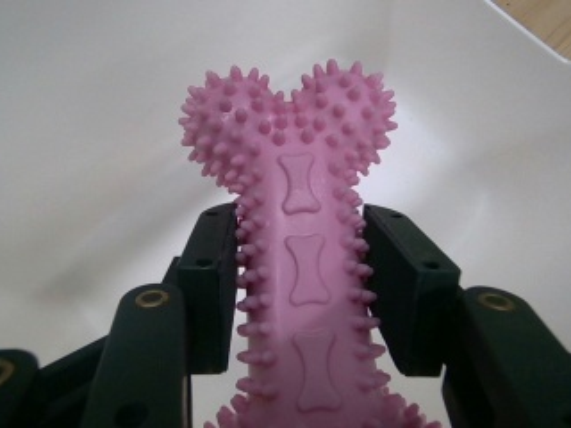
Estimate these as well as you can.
(1) The spot at pixel <239, 50> is how far from the spot at pixel <475, 318>, in centimeters? Digits only.
Solution: 18.3
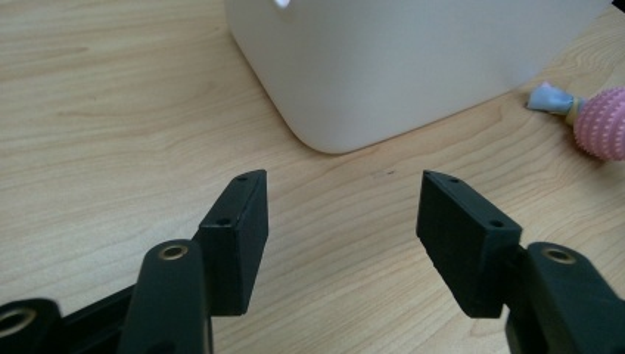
(2) The spot at pixel <77, 220> is how far from the spot at pixel <156, 205>, in centimeters? Digits only.
Solution: 3.9
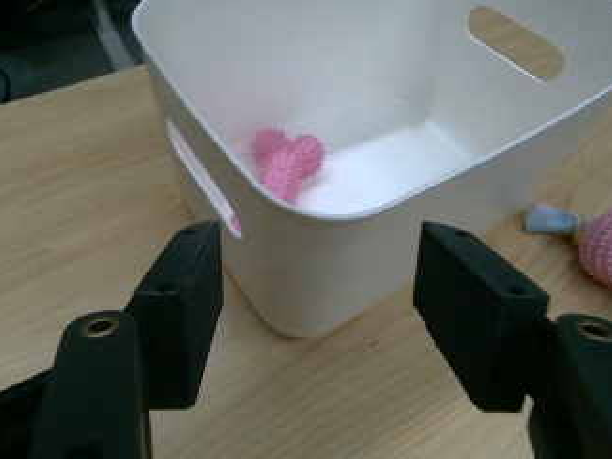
(3) The spot at pixel <249, 391> is how far from the spot at pixel <222, 394>, in centimeters? Digits only.
Solution: 1.6
